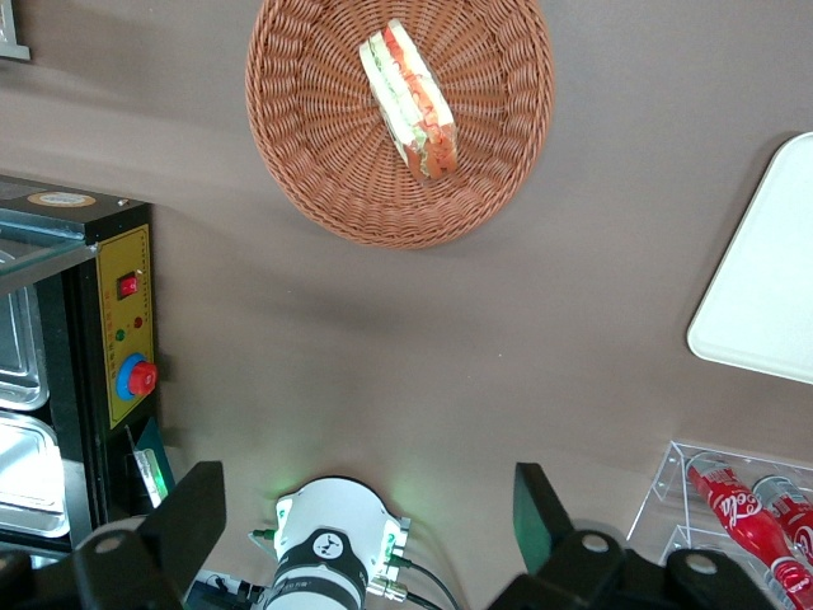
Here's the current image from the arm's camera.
Q: In the camera on the hand, the reddish-brown woven basket at (x=325, y=146) is how much up or down from the gripper center line? Answer in cm.
A: Up by 16.6cm.
Q: fingertip offset to the sandwich at (x=416, y=113) in gripper frame? Answer in cm.
A: Right by 1.9cm, up by 17.4cm and forward by 27.9cm.
Q: Check whether the reddish-brown woven basket at (x=325, y=146) lies right of the TCP. Write 1 for yes and 0 for no.
A: 0
Q: Give me the depth of the reddish-brown woven basket at (x=325, y=146). Answer in cm.
A: Approx. 52.9cm.
